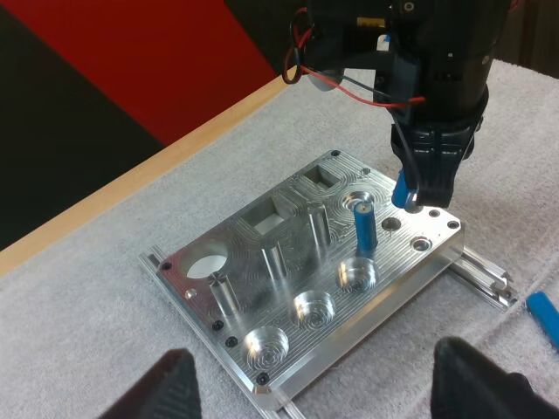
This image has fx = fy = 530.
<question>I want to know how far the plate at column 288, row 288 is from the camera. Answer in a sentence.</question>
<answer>Seen from the camera, the plate at column 288, row 288 lies at a depth of 47.6 centimetres.</answer>
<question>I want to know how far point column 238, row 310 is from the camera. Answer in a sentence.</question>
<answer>Seen from the camera, point column 238, row 310 lies at a depth of 46.8 centimetres.</answer>
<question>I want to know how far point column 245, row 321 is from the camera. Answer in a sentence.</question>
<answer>Seen from the camera, point column 245, row 321 lies at a depth of 46.0 centimetres.</answer>
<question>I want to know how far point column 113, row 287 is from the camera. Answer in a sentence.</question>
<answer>Seen from the camera, point column 113, row 287 lies at a depth of 59.2 centimetres.</answer>
